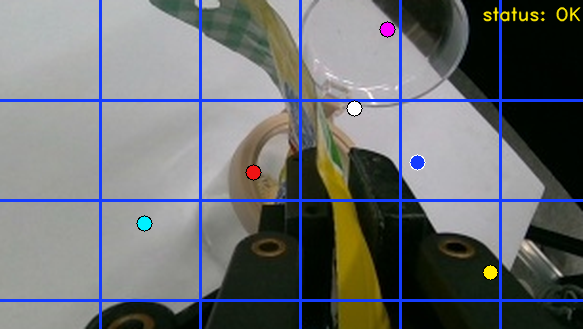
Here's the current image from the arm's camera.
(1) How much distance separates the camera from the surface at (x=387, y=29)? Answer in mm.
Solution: 205
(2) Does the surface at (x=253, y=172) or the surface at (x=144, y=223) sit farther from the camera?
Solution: surface at (x=144, y=223)
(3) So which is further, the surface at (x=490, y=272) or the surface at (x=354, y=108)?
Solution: surface at (x=354, y=108)
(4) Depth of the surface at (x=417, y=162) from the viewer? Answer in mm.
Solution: 383
